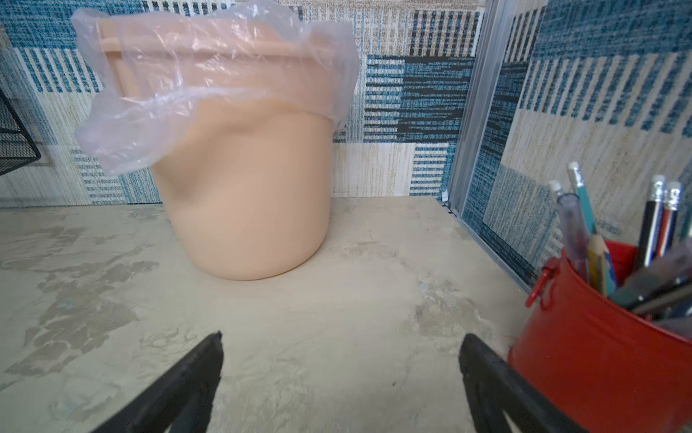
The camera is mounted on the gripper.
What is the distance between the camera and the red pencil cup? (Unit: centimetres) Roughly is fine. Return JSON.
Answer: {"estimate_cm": 14}
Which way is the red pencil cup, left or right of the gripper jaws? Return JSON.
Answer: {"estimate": "right"}
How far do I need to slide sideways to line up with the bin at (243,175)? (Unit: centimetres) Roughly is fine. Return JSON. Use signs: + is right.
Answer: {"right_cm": -9}
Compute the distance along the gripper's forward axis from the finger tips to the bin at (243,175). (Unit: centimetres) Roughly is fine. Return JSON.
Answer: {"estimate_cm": 17}
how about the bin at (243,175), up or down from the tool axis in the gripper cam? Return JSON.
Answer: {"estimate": "up"}
